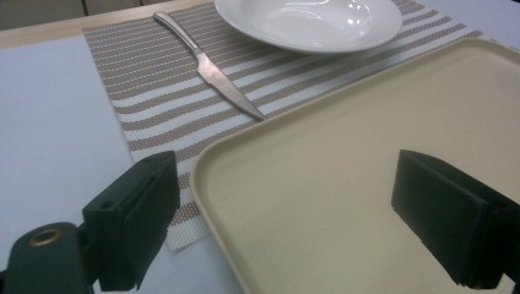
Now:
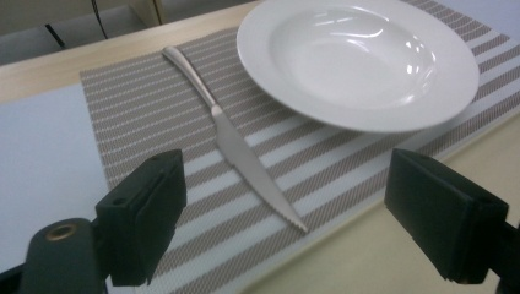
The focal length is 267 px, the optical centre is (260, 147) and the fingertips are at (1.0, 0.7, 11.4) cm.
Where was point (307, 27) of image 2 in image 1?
out of view
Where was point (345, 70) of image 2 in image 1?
[300, 27]
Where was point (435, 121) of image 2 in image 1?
[374, 44]
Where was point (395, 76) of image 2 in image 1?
[340, 29]
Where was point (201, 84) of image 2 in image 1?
[187, 36]
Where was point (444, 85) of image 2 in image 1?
[375, 26]
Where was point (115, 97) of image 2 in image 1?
[114, 44]
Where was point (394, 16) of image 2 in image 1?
out of view
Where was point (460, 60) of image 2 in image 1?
[388, 10]
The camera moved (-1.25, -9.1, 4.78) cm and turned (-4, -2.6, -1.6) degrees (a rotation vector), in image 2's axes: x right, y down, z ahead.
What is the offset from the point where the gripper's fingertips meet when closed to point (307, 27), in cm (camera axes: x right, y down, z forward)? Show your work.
In image 1: out of view, so can't triangulate
Depth ≈ 28.5 cm
Right of the camera = (x - centre x) × depth / focal length = (307 - 260) × 28.5 / 267 = 5.0 cm
Down from the camera = (y - centre y) × depth / focal length = (27 - 147) × 28.5 / 267 = -12.8 cm
From the fingertips = (right, down, depth) - fingertips = (5.0, -12.8, 28.5) - (1.0, 0.7, 11.4) = (4.0, -13.5, 17.1) cm
Between the fingers? no
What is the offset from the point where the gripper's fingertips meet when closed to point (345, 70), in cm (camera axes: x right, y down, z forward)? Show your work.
In image 1: (300, 27)
Lens distortion: small
With the camera's turn undone = (300, 27) rotated by (4, 2.6, 1.6) degrees = (318, 4)
Disparity in y = 4 - 70 = -66 px
Pixels from centre = 4 - 147 = -143 px
Depth = (focal length × move down - pixels from centre × move ahead) / disparity = (267 × (-9.1) - (-143) × 4.78) / (-66) = (-2429.7 - (-683.54)) / (-66) = -1746.16 / (-66) = 26.5 cm
Right of the camera = (x - centre x) × depth / focal length = (345 - 260) × 26.5 / 267 = 8.4 cm
Down from the camera = (y - centre y) × depth / focal length = (70 - 147) × 26.5 / 267 = -7.6 cm
From the fingertips = (right, down, depth) - fingertips = (8.4, -7.6, 26.5) - (1.0, 0.7, 11.4) = (7.4, -8.3, 15.1) cm
Between the fingers? no
